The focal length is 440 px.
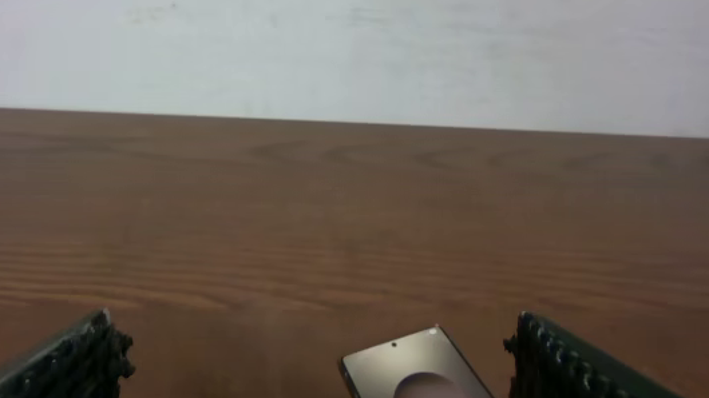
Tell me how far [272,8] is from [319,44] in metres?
0.074

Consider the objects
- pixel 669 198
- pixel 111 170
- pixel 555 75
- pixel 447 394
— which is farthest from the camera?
pixel 555 75

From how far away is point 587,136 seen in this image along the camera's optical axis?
67.1cm

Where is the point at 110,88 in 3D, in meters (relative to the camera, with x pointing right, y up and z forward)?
(-0.329, 0.148, 0.558)

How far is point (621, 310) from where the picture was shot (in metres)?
0.357

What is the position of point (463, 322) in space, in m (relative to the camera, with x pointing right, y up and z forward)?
(0.079, -0.091, 0.328)

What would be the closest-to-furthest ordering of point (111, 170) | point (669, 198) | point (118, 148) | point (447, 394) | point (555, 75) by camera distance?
point (447, 394), point (111, 170), point (118, 148), point (669, 198), point (555, 75)

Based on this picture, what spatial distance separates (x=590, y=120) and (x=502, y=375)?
0.519 metres

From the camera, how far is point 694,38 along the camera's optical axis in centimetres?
62.2

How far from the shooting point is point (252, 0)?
52.3 cm

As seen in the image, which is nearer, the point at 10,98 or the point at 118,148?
the point at 118,148

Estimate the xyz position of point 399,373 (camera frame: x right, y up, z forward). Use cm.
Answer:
(2.7, -10.8, 27.5)

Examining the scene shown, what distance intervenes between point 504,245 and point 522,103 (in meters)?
0.313

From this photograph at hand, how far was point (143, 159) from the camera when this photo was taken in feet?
1.565

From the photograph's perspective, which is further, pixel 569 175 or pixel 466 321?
pixel 569 175

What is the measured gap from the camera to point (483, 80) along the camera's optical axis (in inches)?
24.34

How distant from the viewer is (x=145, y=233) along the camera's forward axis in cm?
37.1

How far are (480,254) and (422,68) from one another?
0.305m

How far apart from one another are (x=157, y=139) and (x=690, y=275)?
575mm

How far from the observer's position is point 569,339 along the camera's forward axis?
81 mm

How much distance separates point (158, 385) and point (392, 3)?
1.613 feet

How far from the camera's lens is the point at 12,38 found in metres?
0.509

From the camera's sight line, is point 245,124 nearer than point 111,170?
No
